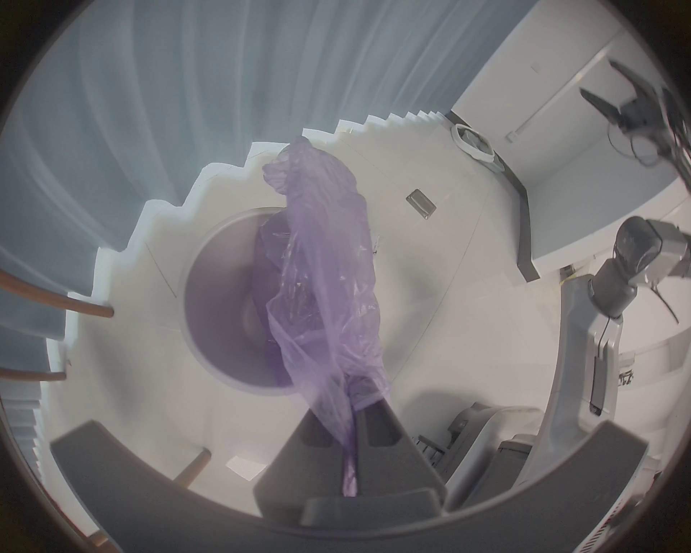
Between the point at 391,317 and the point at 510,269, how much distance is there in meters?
0.80

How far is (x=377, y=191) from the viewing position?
0.59m

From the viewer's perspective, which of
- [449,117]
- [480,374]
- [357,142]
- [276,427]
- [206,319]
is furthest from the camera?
[449,117]

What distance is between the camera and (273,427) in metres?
0.31

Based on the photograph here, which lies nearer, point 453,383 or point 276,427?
point 276,427

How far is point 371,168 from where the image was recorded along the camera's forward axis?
24.46 inches

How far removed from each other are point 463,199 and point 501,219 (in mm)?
358

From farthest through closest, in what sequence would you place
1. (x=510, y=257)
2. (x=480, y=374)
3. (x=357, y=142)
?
(x=510, y=257) → (x=357, y=142) → (x=480, y=374)

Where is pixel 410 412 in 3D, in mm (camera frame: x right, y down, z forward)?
(170, 353, 405)

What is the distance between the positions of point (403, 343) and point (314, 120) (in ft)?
2.45

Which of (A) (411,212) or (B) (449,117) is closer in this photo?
(A) (411,212)

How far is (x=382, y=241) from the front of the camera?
53.5cm

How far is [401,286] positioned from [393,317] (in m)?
0.09

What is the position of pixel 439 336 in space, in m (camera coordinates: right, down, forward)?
(0.277, 0.175, 0.500)

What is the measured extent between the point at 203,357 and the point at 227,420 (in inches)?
10.42

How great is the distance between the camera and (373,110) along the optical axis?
2.185 feet

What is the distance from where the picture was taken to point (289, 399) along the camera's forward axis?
1.129 ft

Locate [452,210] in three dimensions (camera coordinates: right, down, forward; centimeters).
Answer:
(45.8, -28.7, 70.5)

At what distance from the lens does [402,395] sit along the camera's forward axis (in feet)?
1.36

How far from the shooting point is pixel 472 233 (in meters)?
0.71

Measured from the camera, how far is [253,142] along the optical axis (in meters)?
0.46

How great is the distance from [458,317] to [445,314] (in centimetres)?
6.3

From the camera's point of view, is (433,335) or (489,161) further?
(489,161)
